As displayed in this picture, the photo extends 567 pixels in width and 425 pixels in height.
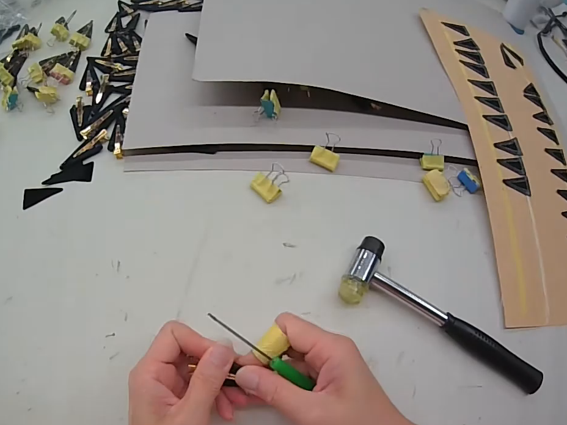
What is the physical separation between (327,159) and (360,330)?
16.4cm

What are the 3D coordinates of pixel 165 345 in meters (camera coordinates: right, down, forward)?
(-0.077, 0.087, 0.229)

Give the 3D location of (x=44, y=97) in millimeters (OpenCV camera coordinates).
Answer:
(-273, -151, 371)

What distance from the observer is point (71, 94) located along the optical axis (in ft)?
1.29

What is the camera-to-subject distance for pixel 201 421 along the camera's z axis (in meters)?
0.20

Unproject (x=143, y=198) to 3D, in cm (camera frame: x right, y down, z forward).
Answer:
(-13.3, -1.6, 34.4)

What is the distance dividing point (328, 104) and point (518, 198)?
0.24m

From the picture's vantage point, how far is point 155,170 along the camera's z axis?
35.9 centimetres

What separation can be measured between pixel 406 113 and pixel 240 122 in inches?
7.19

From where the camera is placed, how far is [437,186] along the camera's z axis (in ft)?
1.21

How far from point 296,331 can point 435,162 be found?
259mm

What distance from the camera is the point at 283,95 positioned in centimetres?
38.7

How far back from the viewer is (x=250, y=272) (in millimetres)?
321

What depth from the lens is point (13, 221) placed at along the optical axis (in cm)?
31.9

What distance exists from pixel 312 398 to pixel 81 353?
0.656 feet

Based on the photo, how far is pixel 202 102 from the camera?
0.40 meters

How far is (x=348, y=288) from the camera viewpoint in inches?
11.92

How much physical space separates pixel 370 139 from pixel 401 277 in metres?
0.14
